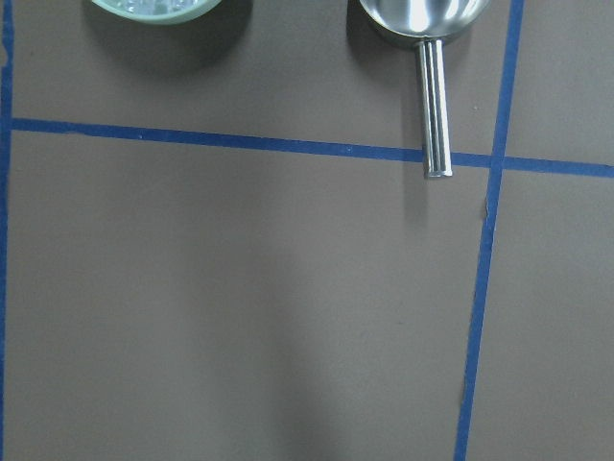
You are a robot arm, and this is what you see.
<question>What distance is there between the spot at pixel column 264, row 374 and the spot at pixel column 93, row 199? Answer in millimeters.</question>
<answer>~205mm</answer>
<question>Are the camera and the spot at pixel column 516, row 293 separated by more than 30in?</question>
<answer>Nope</answer>
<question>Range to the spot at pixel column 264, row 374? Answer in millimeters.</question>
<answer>The camera is 380mm from the spot at pixel column 264, row 374.</answer>
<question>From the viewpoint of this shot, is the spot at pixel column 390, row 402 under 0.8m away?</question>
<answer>Yep</answer>
